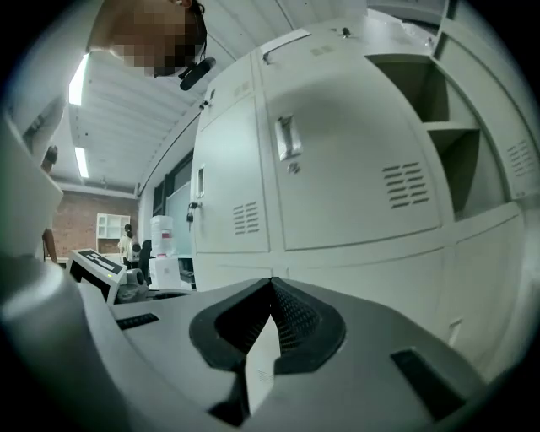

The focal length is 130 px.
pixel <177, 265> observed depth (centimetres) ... 124.1
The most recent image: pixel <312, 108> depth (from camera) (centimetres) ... 21.4
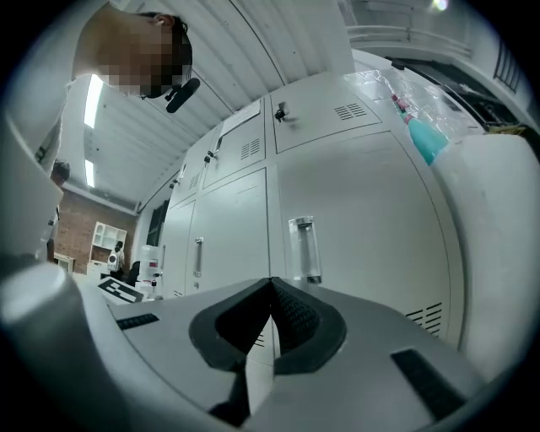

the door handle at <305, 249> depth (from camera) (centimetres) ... 19.8
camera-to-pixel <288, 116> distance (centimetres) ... 32.4
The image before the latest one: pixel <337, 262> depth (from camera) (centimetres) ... 18.5
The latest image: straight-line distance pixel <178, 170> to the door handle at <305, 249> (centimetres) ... 250.9
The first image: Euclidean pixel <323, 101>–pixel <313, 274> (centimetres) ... 34.3
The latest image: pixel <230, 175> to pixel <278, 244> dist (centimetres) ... 25.0
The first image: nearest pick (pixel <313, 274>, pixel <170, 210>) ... pixel <313, 274>
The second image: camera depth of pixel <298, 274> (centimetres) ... 19.0
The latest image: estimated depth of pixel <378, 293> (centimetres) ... 12.8
